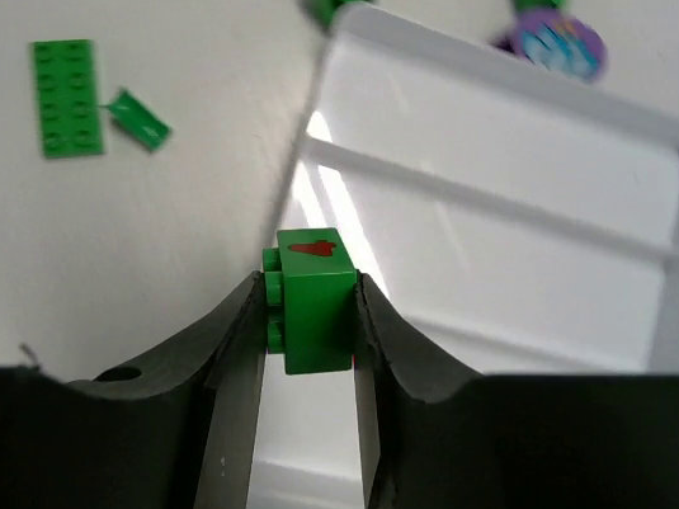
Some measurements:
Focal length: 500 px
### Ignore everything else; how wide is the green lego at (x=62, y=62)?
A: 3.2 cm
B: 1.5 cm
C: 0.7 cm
A

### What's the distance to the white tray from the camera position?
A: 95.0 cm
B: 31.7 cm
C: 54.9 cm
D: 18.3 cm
B

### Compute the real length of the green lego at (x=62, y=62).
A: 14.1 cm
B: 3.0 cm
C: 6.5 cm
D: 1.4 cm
C

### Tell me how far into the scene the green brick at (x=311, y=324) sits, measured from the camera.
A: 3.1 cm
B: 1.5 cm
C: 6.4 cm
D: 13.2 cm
D

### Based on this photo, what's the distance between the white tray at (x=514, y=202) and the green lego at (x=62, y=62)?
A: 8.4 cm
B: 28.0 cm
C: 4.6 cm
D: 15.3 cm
B

